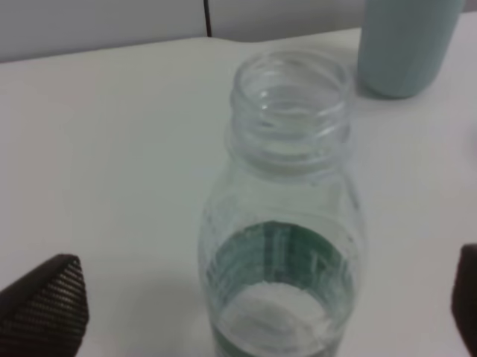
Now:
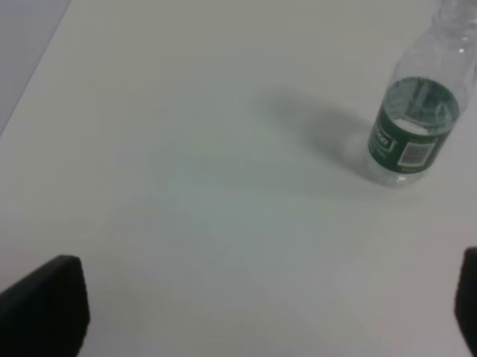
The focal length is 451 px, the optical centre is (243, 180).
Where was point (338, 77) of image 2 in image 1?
[173, 178]
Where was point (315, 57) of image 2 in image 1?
[134, 155]
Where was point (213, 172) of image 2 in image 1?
out of view
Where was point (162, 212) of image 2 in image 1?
out of view
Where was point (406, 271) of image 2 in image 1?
out of view
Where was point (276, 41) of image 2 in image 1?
[73, 141]
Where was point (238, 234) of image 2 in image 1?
out of view
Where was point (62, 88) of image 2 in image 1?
out of view
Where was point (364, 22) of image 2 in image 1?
[198, 95]
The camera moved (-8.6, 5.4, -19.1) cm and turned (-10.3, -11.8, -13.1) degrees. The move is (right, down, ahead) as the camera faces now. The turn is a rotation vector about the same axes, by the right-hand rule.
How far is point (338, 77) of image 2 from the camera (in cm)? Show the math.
In image 1: (173, 178)
Lens distortion: small
Without the rotation = (173, 178) rotated by (10.3, 11.8, 13.1) degrees = (277, 91)
Shift in x = 277 - 338 = -61 px
Pixels from centre = 277 - 243 = 34 px
Depth = (focal length * move right - pixels from centre * move ahead) / shift = (451 * (-8.6) - 34 * (-19.1)) / (-61) = (-3878.6 - (-649.4)) / (-61) = -3229.2 / (-61) = 52.9 cm
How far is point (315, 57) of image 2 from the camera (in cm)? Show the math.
In image 1: (134, 155)
Lens distortion: small
Without the rotation = (134, 155) rotated by (10.3, 11.8, 13.1) degrees = (244, 60)
Shift in x = 244 - 315 = -71 px
Pixels from centre = 244 - 243 = 1 px
Depth = (focal length * move right - pixels from centre * move ahead) / shift = (451 * (-8.6) - 1 * (-19.1)) / (-71) = (-3878.6 - (-19.1)) / (-71) = -3859.5 / (-71) = 54.4 cm
